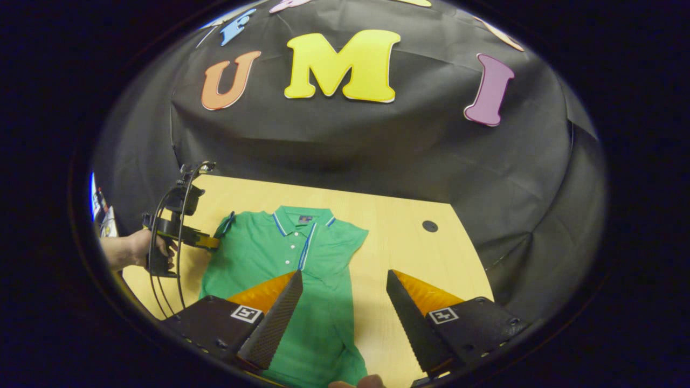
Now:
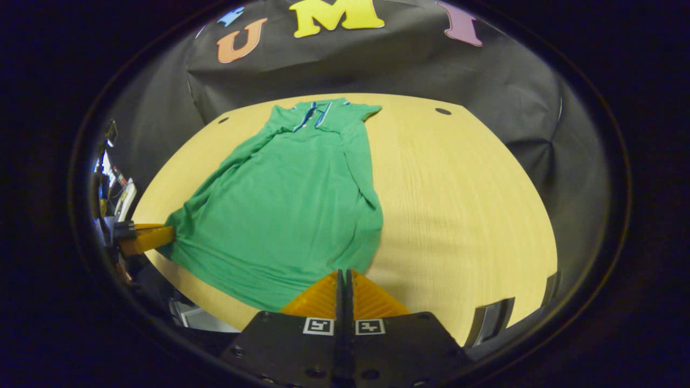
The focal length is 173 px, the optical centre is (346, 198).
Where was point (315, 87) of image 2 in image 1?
[298, 170]
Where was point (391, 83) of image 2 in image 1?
[381, 181]
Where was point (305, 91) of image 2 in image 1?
[287, 175]
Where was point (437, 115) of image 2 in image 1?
[423, 233]
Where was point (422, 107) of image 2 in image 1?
[410, 220]
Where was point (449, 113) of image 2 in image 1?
[436, 228]
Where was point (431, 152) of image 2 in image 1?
hidden
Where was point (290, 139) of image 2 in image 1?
hidden
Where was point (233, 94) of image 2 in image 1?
[212, 151]
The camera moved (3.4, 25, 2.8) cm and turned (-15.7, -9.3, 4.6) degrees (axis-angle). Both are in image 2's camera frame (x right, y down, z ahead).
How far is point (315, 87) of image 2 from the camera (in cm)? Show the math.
Same point in image 1: (298, 170)
Lens distortion: too large to triangulate
Estimated depth ≈ 55.6 cm
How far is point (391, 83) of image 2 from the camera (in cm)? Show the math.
Same point in image 1: (381, 181)
Lens distortion: too large to triangulate
Estimated depth ≈ 48.7 cm
